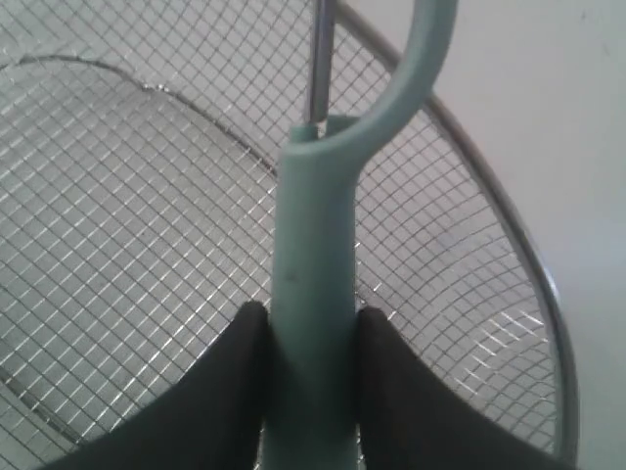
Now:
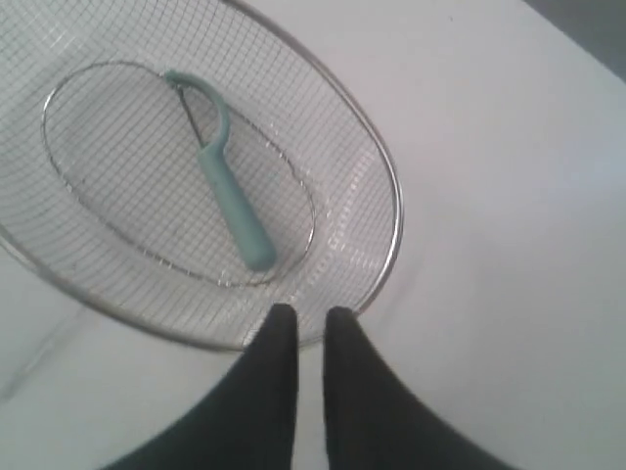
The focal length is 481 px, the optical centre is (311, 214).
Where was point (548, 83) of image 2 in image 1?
out of view
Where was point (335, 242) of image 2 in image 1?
hidden
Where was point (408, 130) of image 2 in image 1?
[542, 213]
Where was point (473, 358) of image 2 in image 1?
out of view
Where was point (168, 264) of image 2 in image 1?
hidden
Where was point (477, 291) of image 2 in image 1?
out of view
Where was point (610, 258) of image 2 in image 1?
out of view
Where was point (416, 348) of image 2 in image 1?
out of view
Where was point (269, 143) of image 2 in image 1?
hidden
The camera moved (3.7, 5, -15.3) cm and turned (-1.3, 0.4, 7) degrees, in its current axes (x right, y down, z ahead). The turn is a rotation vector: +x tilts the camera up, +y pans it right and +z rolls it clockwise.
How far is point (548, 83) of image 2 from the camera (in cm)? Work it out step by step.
Same point in image 1: out of view, so can't triangulate
Estimated depth ≈ 45.7 cm
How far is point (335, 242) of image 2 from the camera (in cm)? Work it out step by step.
Same point in image 1: hidden, so can't triangulate
Estimated depth ≈ 35.8 cm
